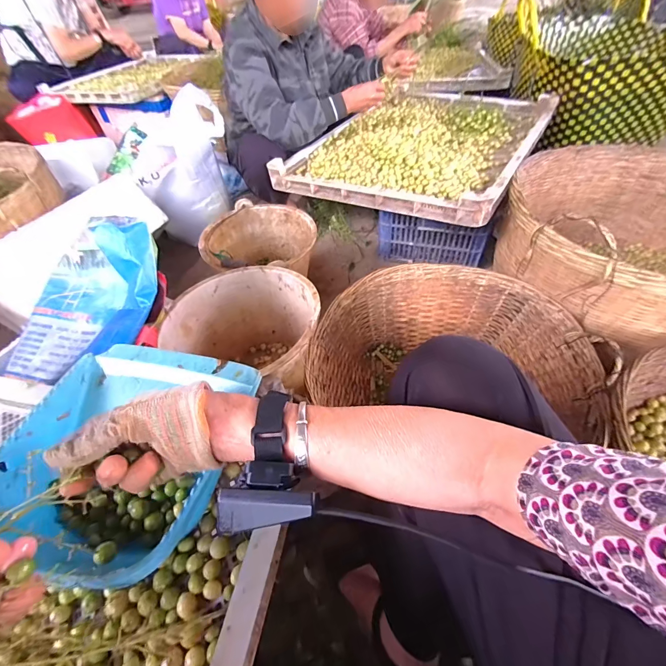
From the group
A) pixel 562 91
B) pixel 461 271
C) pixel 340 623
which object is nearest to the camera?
pixel 340 623

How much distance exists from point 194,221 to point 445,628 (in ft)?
3.94

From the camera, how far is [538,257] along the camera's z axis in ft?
2.08

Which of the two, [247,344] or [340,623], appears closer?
[340,623]

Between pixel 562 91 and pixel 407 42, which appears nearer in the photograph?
pixel 562 91

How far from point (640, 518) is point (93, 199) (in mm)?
1148

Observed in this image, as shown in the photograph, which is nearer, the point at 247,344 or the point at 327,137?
the point at 247,344

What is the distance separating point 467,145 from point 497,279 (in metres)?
0.48

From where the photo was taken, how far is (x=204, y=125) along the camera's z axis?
1006 mm

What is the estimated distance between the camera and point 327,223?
3.965 feet

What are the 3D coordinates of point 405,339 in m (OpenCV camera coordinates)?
(0.185, 0.015, 0.831)

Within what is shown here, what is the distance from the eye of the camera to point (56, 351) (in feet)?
1.97

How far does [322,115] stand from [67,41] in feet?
5.52

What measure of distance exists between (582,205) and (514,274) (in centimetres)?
44.8

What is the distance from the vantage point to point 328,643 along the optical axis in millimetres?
476

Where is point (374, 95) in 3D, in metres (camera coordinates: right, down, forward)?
(0.114, -0.651, 0.891)

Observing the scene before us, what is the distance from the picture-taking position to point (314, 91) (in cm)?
98.2

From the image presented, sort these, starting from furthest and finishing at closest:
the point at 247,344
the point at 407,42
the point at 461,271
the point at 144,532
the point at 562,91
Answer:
the point at 407,42 > the point at 562,91 > the point at 247,344 > the point at 461,271 > the point at 144,532

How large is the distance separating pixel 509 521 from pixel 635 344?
627 mm

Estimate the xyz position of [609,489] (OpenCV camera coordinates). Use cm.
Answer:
(13.6, 7.7, 16.0)

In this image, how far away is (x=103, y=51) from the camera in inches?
69.13

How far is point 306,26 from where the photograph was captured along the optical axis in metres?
1.00

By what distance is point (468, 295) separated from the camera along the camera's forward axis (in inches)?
30.30
